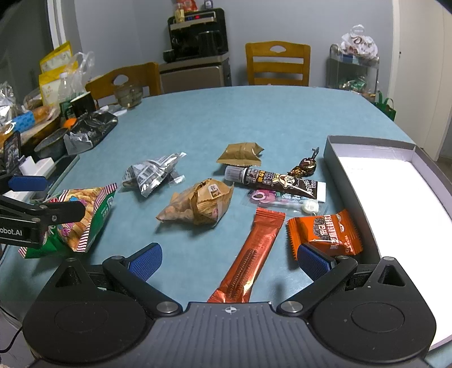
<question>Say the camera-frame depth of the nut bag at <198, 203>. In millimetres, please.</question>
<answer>203</answer>
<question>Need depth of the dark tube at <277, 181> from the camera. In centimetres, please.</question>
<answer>25.9</answer>
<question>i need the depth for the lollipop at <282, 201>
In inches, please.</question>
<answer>9.6</answer>
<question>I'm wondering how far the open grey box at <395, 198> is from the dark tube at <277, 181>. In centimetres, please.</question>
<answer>17.6</answer>
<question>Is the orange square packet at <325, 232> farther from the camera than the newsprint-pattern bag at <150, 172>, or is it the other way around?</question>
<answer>newsprint-pattern bag</answer>
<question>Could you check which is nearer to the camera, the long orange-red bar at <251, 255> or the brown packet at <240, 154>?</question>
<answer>long orange-red bar</answer>
